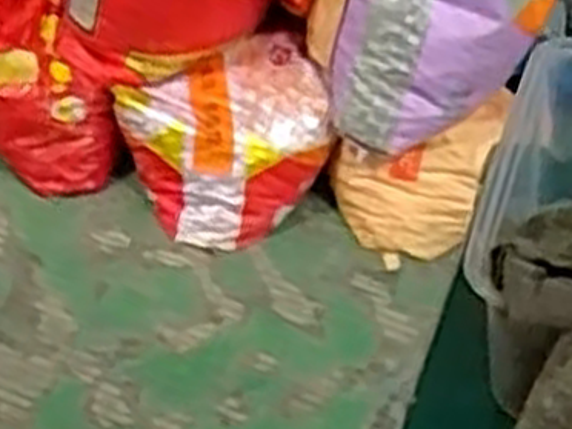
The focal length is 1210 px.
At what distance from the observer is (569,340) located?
12.77 inches

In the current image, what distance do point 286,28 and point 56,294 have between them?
531 mm

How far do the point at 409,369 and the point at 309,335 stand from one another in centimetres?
15.0

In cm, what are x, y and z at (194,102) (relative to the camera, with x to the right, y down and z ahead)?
(-13.1, -15.9, 172.5)

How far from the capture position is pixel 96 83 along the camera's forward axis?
1.781 metres

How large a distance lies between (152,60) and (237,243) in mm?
296

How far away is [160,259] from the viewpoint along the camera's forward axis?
1.665 meters

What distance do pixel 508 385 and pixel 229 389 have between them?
1064 mm

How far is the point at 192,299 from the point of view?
1589mm

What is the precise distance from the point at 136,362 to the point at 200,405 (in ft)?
0.383

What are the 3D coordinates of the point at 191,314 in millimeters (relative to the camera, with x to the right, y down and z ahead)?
(-123, 130, 1560)

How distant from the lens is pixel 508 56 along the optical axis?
1.658 metres

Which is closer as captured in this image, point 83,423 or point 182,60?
point 83,423

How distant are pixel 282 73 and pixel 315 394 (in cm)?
54.6

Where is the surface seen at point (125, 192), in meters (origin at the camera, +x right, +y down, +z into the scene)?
(-0.236, -0.031, 1.763)

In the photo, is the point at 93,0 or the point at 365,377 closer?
the point at 365,377

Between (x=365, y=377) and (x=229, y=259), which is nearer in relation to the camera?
(x=365, y=377)

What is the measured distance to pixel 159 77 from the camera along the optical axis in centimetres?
175.4

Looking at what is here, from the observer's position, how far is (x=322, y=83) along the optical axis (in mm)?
1764

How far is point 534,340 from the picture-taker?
35.8 cm

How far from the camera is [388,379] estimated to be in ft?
4.736
